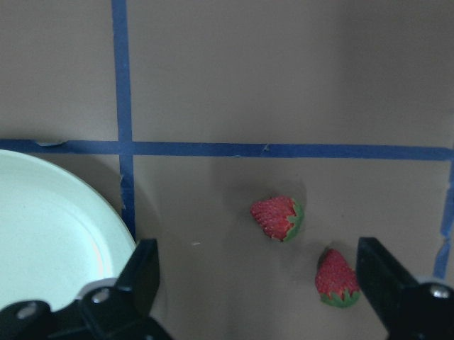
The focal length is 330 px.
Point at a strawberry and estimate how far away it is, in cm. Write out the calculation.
Pixel: (279, 215)
Edges: (268, 199), (294, 235)
Size in the image = √((294 - 268)² + (235 - 199)²) = 44 px
Real size ≈ 3.0 cm
Depth = focal length × real size / size in the image = 330 × 3.0 / 44 = 22.5 cm
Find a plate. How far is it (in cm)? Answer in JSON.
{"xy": [65, 240], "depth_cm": 24.3}
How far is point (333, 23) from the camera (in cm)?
21.7
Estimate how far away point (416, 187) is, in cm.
24.0
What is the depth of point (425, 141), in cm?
23.3
